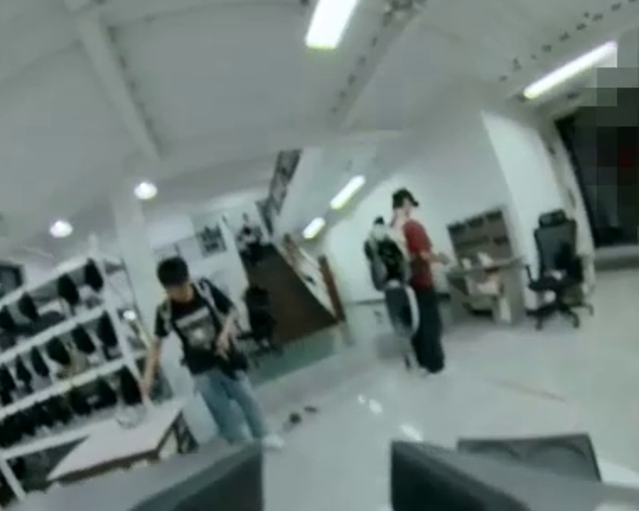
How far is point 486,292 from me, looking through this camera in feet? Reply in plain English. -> From the viewpoint of this photo, point 486,292 is 8.8 ft away.
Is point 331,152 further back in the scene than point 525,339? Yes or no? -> yes
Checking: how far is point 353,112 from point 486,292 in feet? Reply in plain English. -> In the real scene, point 353,112 and point 486,292 are separated by 8.3 ft, point to point.
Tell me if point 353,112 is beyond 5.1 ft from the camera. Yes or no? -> yes
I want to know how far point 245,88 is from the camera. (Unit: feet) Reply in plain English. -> In this image, the depth of point 245,88 is roughly 6.9 ft.
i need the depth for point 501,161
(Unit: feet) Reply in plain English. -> From the viewpoint of this photo, point 501,161 is 8.1 ft away.
